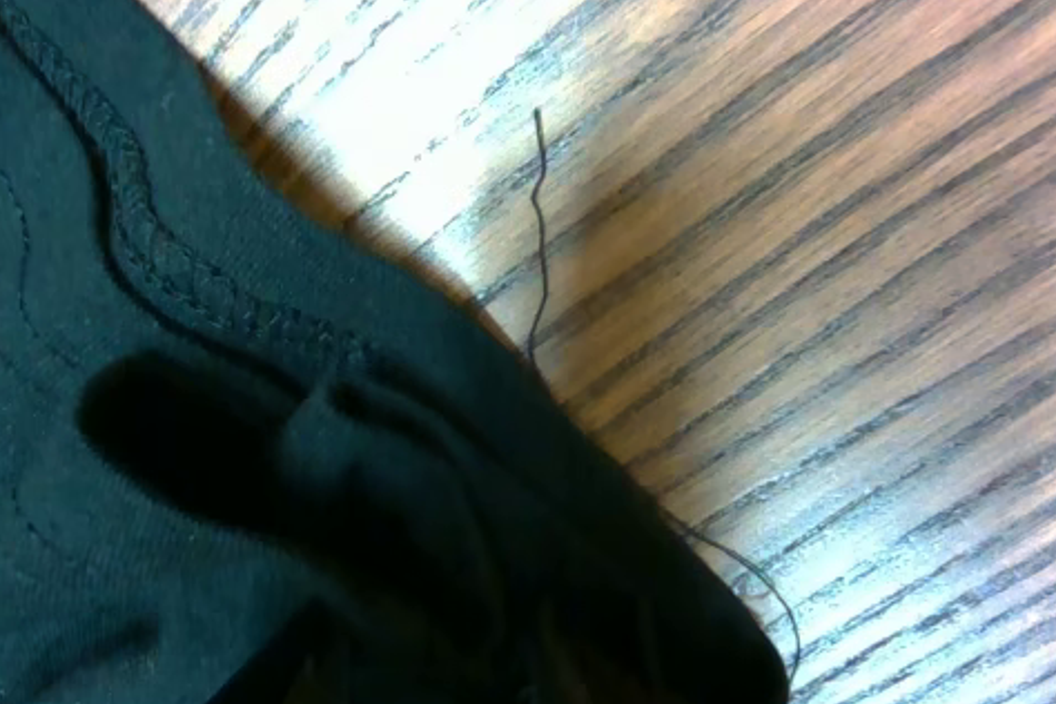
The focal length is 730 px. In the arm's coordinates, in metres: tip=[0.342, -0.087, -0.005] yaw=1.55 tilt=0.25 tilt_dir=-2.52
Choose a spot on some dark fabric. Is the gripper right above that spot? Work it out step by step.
Dark fabric: pixel (30, 272)
Going straight down, the gripper lands at: (435, 634)
Gap right in the picture ≈ -0.056 m
Gap up in the picture ≈ 0.045 m
Picture right, in the arm's axes = (cos(yaw), sin(yaw)) = (cos(1.55), sin(1.55)) = (0.021, 1.000)
Picture up, in the arm's axes = (-sin(yaw), cos(yaw)) = (-1.000, 0.021)
Move = gap right × picture right + gap up × picture up = -0.056 × (0.021, 1.000) + 0.045 × (-1.000, 0.021) = (-0.046, -0.055) m
Target = tip + move = (0.342, -0.087) + (-0.046, -0.055) = (0.296, -0.142) m
Distance to move = √((-0.046)² + (-0.055)²) = 0.072 m
Lined up (within 0.02 m)? 0.072 ≥ 0.02, so no
